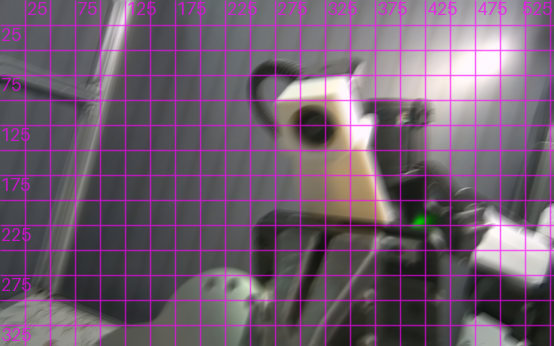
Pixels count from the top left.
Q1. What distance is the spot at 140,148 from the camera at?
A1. 70.5 centimeters

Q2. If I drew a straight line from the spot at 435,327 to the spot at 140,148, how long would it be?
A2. 71.1 centimeters

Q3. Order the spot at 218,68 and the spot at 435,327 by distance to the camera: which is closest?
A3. The spot at 435,327

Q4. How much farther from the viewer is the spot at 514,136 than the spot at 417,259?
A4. 50.4 centimeters

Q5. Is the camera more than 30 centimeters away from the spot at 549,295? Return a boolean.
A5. True

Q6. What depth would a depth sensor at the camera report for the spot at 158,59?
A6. 69.3 centimeters

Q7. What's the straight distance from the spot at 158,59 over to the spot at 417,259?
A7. 72.4 centimeters

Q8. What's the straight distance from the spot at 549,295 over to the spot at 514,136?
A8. 41.4 centimeters

